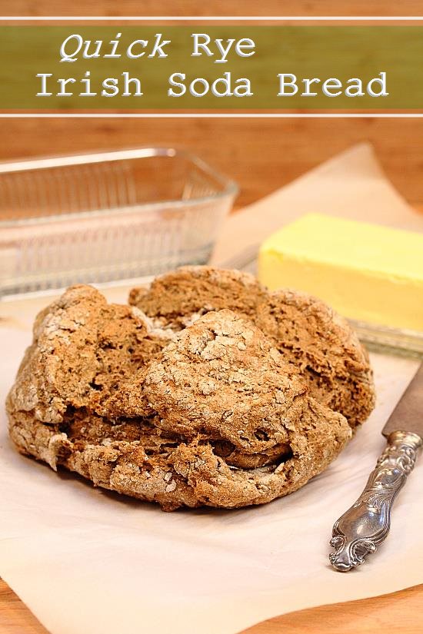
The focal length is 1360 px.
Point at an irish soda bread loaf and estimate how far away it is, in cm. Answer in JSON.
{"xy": [188, 390], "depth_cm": 64.3}
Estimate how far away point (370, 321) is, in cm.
84.6
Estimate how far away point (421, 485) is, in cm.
67.8
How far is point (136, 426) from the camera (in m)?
0.663
